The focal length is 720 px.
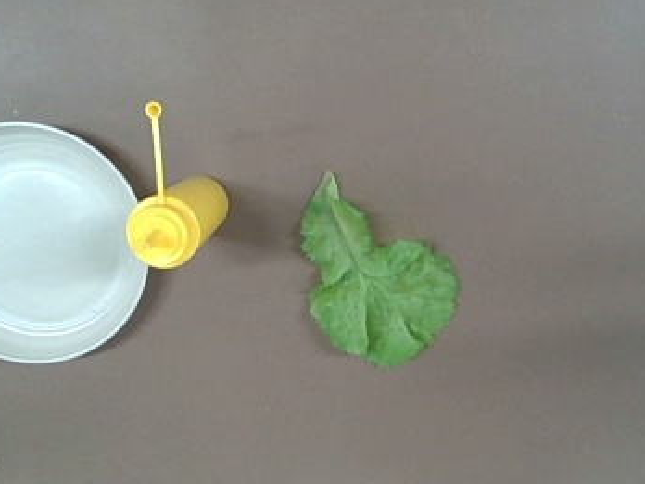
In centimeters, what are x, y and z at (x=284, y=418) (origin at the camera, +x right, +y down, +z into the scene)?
(-3.3, 15.5, 62.9)

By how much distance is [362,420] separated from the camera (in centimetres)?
62.9

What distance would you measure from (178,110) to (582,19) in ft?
1.081

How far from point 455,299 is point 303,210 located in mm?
148

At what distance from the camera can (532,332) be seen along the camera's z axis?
0.612 metres

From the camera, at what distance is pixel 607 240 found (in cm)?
59.7

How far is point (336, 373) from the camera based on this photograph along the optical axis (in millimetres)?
621

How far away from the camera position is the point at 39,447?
63.6 centimetres

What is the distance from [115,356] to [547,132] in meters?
0.409

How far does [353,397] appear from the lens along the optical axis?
0.625 metres

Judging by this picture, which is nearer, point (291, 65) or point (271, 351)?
point (291, 65)

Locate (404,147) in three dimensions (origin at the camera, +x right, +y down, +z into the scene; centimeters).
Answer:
(6.7, -7.7, 58.4)

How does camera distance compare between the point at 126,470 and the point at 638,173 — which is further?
the point at 126,470

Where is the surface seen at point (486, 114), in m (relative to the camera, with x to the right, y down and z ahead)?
(0.133, -0.103, 0.578)

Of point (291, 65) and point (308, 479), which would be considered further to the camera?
point (308, 479)

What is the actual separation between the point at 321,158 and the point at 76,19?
0.221 meters

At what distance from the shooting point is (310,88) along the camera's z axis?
1.891ft

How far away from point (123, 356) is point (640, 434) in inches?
18.13

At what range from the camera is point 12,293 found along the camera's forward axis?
1.980 feet

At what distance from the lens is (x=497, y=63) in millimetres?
571

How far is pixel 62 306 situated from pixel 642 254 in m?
0.491
